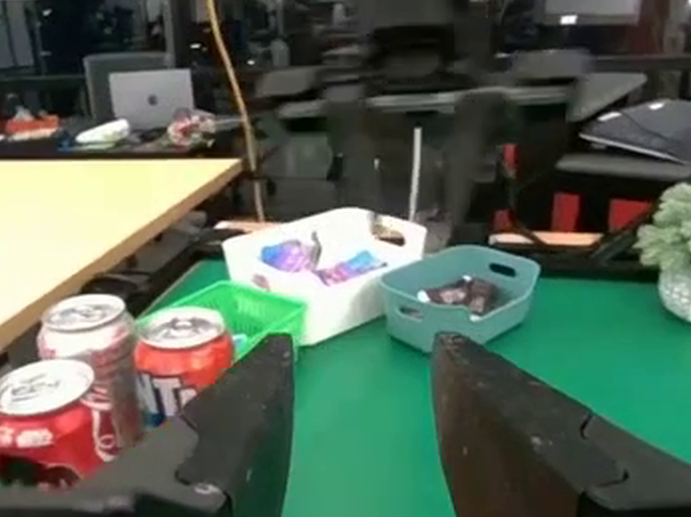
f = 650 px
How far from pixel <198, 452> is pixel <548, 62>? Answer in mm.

336

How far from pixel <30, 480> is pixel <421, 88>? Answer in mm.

302

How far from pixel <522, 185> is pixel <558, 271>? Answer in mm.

392

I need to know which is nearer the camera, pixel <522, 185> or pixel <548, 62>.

pixel <548, 62>

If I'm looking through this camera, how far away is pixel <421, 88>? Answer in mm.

375

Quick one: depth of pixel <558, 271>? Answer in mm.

779

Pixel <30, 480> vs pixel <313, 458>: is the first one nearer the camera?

Yep

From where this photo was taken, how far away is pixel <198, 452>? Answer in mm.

64

